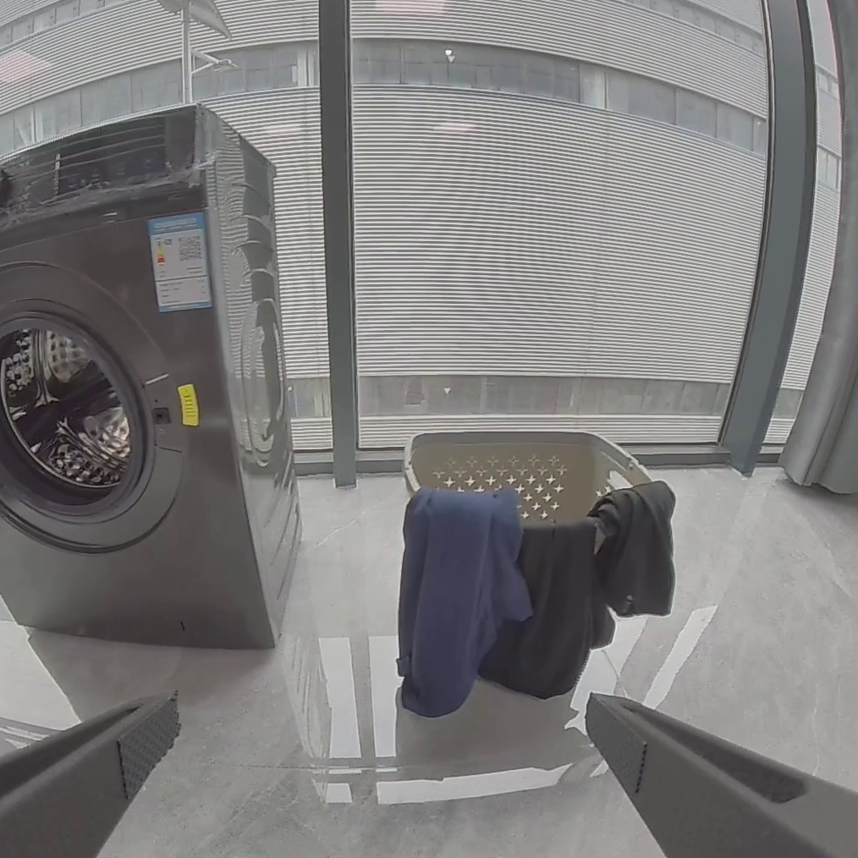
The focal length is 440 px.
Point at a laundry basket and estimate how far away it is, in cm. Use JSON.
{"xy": [558, 475], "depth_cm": 81.4}
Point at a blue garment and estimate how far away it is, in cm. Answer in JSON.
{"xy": [463, 584], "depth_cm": 54.0}
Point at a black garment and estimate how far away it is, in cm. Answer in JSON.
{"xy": [575, 584], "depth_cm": 57.7}
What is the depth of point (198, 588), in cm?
69.2
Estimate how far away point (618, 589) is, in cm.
55.5
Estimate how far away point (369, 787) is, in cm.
55.4
